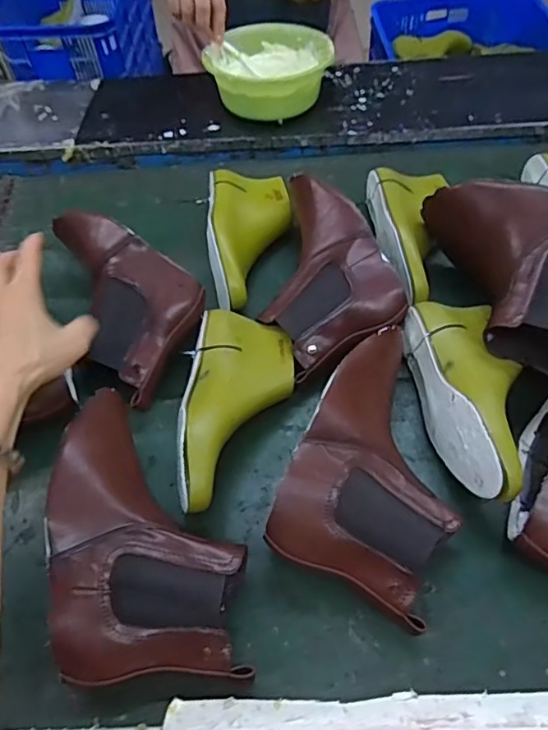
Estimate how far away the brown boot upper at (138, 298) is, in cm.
61.9
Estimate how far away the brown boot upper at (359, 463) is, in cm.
49.5
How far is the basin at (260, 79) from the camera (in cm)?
84.3
